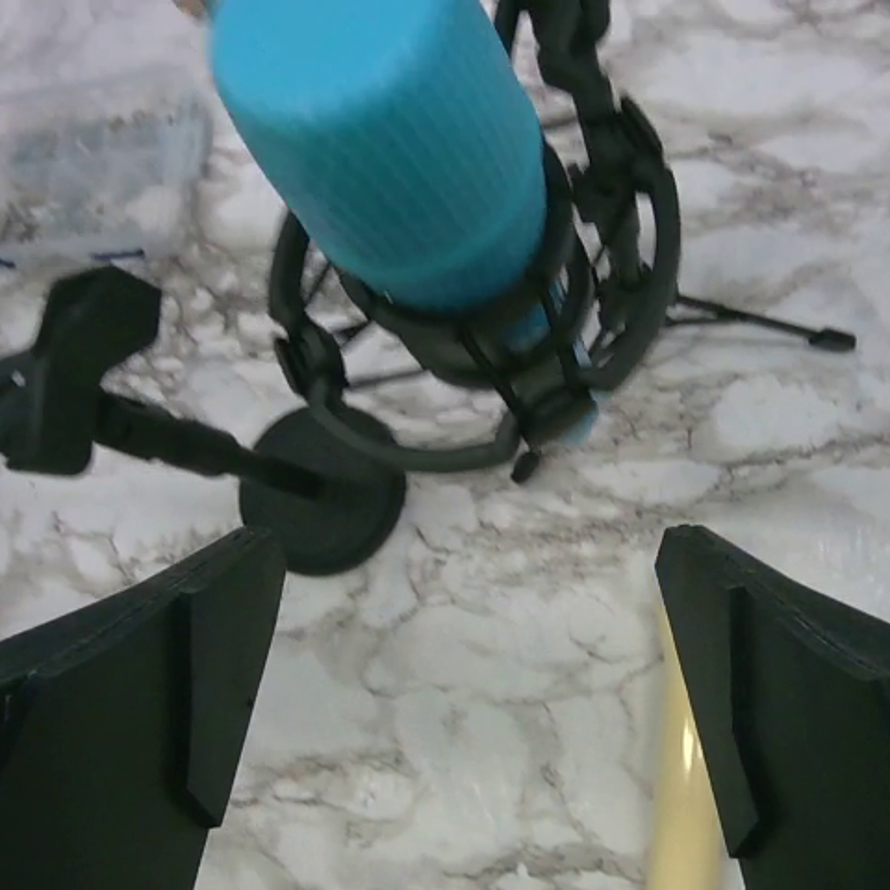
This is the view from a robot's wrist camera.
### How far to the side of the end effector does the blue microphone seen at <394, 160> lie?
left 0.3 in

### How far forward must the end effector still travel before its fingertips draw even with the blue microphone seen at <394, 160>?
0.6 in

